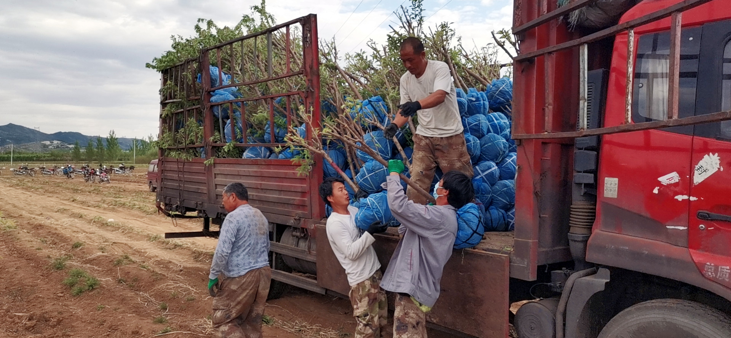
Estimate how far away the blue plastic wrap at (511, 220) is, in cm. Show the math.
Opposite edges: (511, 208), (511, 231)
Real span: about 17.8 cm
Span in the image = 231 - 208 = 23 px
Focal length: about 520 px
Depth = focal length * real span / span in the image = 520 * 17.8 / 23 = 402.4 cm
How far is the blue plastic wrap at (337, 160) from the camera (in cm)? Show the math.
Opposite edges: (333, 149), (333, 176)
Real span: about 25.4 cm
Span in the image = 176 - 149 = 27 px
Depth = focal length * real span / span in the image = 520 * 25.4 / 27 = 489.2 cm
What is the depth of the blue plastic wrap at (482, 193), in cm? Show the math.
Opposite edges: (480, 177), (485, 206)
Real span: about 22.3 cm
Span in the image = sqrt((485 - 480)^2 + (206 - 177)^2) = 29 px
Depth = focal length * real span / span in the image = 520 * 22.3 / 29 = 399.9 cm
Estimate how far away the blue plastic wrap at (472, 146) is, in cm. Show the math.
Opposite edges: (468, 133), (475, 163)
Real span: about 24.3 cm
Span in the image = sqrt((475 - 468)^2 + (163 - 133)^2) = 31 px
Depth = focal length * real span / span in the image = 520 * 24.3 / 31 = 407.6 cm
